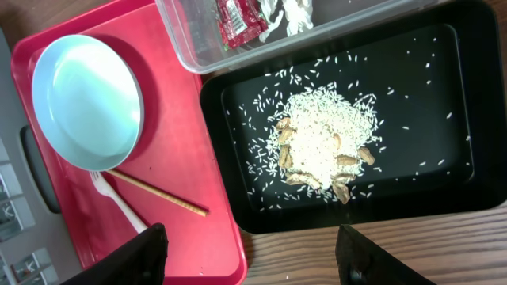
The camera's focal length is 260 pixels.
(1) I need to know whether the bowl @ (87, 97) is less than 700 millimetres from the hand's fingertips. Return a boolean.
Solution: True
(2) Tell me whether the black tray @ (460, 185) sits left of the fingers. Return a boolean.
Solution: False
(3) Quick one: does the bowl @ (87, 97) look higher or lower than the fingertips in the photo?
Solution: Higher
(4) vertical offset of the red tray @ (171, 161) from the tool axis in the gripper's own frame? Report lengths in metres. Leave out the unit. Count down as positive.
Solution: 0.101
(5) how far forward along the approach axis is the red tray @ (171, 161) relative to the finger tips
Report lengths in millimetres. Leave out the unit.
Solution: 239
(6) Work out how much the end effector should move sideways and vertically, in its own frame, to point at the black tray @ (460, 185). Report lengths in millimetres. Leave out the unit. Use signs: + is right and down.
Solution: [220, 82]
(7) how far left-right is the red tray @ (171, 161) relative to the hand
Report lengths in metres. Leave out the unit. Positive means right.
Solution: -0.111
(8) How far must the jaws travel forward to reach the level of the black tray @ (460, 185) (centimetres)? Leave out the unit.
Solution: 15.4
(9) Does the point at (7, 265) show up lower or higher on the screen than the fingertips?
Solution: Lower
